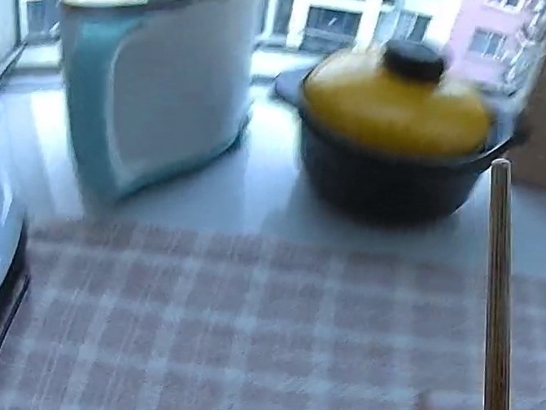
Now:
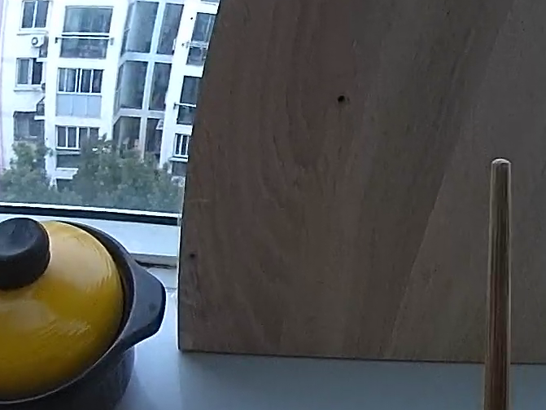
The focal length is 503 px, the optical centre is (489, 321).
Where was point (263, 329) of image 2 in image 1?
out of view
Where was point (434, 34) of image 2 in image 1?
out of view
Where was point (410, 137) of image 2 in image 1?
out of view
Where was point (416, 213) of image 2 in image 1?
out of view
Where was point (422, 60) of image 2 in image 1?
out of view
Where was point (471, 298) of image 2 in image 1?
out of view
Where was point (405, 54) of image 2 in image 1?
out of view
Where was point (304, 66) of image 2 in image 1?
out of view
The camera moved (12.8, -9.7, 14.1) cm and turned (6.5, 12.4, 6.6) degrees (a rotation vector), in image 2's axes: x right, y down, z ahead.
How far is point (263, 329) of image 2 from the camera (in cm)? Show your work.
In image 1: out of view, so can't triangulate
Depth by eye ≈ 35.5 cm
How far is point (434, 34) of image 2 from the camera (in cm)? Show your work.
In image 1: out of view, so can't triangulate
Depth by eye ≈ 27.2 cm
